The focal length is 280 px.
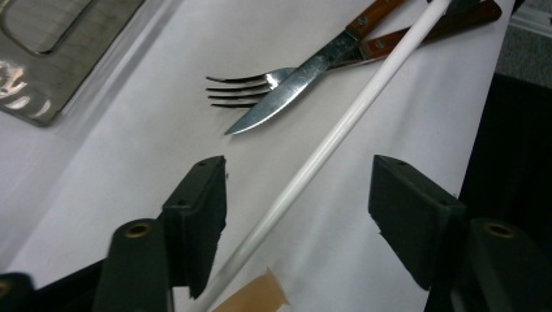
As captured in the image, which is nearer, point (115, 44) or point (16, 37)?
point (16, 37)

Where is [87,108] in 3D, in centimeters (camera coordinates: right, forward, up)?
(-12.3, 18.3, 3.1)

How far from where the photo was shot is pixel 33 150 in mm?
175

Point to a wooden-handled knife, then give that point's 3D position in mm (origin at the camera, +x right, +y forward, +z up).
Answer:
(306, 72), at (19, 178, 53)

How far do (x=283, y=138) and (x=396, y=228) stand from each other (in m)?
0.099

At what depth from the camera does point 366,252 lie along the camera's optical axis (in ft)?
0.503

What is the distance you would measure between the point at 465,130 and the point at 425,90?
3.5 cm

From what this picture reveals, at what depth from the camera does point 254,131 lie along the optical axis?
0.176m

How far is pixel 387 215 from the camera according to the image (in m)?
0.092

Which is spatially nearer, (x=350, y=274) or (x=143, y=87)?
(x=350, y=274)

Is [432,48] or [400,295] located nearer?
[400,295]

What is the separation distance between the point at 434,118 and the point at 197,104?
0.492 ft

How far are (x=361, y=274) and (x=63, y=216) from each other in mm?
172

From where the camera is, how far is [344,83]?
0.604 feet

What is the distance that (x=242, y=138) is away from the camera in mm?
175

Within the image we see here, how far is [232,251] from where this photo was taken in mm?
155

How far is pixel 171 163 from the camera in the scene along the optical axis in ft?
0.561

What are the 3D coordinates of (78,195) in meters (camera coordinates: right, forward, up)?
(-0.117, 0.166, -0.023)
